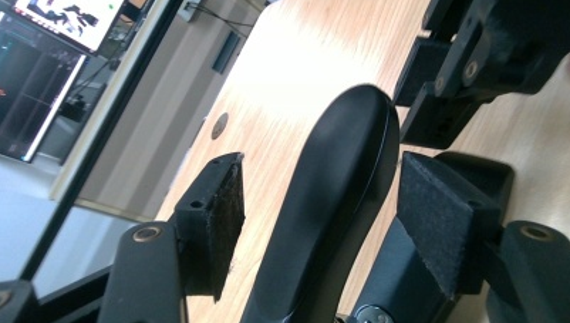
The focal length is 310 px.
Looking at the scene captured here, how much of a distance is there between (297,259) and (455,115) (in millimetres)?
96

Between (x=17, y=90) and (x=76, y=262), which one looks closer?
(x=76, y=262)

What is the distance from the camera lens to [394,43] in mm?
264

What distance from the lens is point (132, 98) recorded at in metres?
1.39

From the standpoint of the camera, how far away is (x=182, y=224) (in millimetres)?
73

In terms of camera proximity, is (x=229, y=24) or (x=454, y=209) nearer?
(x=454, y=209)

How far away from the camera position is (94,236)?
1339mm

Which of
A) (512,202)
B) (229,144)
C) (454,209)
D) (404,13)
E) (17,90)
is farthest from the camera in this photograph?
(17,90)

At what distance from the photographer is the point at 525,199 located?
148mm

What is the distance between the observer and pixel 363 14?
1.043 feet

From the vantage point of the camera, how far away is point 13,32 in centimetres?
145.6

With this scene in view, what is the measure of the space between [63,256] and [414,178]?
158.0 cm

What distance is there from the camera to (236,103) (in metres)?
0.49

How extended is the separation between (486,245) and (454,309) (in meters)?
0.11

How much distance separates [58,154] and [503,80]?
226.3 cm

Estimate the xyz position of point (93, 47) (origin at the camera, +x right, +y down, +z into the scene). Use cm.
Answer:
(-100.1, -59.4, 160.8)

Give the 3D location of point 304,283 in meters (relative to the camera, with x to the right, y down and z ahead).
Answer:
(0.007, 0.044, 0.111)

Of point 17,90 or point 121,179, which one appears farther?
point 17,90

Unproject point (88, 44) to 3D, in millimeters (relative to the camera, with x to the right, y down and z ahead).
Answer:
(-1015, -604, 1596)

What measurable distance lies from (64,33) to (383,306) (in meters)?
1.93

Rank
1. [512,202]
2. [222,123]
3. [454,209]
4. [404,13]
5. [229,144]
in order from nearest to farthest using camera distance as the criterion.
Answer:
[454,209] → [512,202] → [404,13] → [229,144] → [222,123]

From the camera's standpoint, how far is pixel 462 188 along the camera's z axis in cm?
7.6

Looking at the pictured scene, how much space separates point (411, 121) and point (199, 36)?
150.0 centimetres
